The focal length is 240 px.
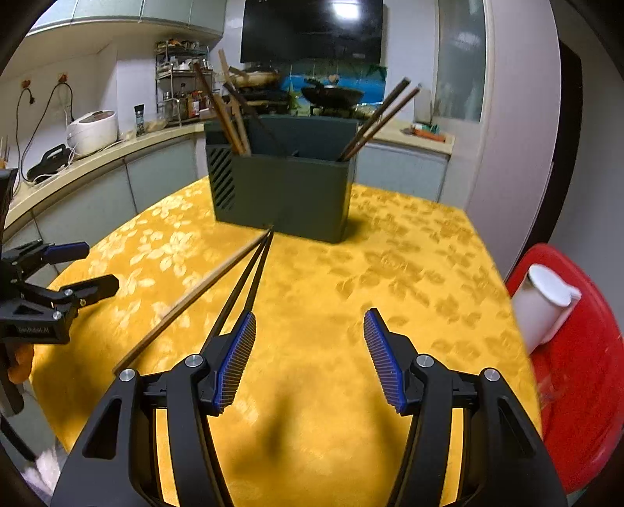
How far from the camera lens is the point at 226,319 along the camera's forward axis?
0.215 meters

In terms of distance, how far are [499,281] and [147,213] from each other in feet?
2.078

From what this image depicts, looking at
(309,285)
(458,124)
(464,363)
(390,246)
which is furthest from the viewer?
(458,124)

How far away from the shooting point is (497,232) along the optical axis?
0.648 meters

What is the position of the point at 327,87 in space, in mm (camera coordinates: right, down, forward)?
(78, -748, 874)

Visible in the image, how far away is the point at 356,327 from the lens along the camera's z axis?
21.6 cm

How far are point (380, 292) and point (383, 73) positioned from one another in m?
1.433

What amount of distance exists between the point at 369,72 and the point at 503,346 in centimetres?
150.3

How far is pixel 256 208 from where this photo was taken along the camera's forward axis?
0.336 m

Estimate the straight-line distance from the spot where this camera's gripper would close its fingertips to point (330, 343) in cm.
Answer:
8.4

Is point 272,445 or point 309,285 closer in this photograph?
point 272,445

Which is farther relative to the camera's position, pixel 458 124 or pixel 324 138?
pixel 458 124

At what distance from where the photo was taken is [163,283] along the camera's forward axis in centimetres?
24.7

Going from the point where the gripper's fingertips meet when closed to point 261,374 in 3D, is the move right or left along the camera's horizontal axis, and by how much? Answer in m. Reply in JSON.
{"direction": "left", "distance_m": 0.039}

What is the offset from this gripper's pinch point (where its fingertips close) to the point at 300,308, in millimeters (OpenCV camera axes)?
(-10, 16, 105)

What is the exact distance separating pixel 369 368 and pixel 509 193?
0.776 metres

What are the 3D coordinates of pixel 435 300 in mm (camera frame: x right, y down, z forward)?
(145, 51, 247)

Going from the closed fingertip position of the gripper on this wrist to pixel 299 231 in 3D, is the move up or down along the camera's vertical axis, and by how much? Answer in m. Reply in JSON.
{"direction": "up", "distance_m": 0.071}

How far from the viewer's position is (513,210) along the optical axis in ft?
1.920

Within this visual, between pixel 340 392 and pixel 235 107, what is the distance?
34.1cm

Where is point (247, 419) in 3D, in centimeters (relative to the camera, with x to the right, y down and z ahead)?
(-4.5, 11.8, 13.9)

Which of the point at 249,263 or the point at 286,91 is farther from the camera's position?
the point at 286,91

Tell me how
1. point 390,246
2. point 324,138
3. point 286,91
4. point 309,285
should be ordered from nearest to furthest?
point 309,285
point 324,138
point 390,246
point 286,91

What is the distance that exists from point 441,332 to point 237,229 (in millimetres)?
309

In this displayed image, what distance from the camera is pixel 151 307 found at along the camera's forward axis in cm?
21.6

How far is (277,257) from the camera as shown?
0.301 m

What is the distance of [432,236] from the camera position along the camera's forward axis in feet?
1.199
